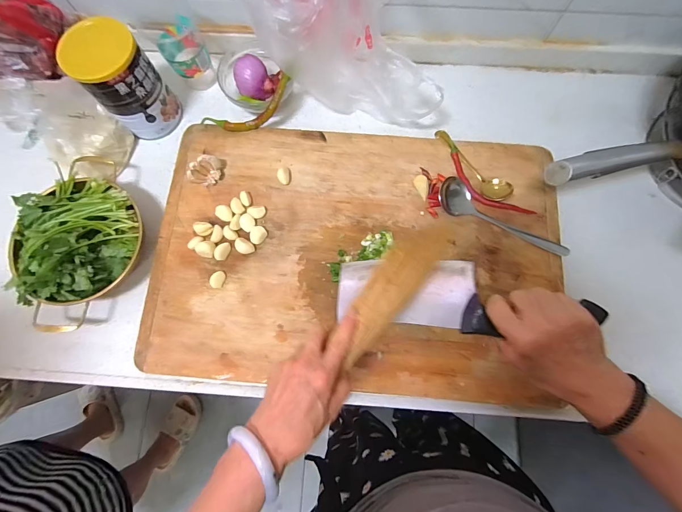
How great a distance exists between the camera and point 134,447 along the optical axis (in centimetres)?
113.9

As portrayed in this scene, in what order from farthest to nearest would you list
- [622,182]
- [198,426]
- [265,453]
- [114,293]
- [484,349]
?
[198,426]
[622,182]
[114,293]
[484,349]
[265,453]

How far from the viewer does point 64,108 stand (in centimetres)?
47.8

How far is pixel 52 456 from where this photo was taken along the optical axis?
2.422 feet

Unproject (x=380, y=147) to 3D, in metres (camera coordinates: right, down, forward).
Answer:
(0.064, -0.176, 0.523)

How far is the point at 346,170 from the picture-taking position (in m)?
0.52

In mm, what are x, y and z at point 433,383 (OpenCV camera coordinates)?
(125, 172, 436)

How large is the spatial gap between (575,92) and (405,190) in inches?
13.54

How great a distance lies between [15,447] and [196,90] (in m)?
0.88

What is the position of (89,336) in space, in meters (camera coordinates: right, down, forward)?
(-0.368, 0.118, 0.472)

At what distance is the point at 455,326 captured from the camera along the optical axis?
0.35 metres

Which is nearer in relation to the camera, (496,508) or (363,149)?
(496,508)

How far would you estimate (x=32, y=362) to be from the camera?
47.3 cm

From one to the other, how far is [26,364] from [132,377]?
162 mm

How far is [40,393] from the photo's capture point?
0.56 metres

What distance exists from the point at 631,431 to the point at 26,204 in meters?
0.76

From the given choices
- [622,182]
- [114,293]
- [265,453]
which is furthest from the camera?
[622,182]

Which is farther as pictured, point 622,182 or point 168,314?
point 622,182

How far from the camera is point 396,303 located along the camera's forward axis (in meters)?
0.36

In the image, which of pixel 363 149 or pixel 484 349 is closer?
pixel 484 349

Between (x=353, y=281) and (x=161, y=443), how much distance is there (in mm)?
1103

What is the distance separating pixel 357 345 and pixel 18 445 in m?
0.91

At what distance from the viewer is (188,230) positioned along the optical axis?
495mm
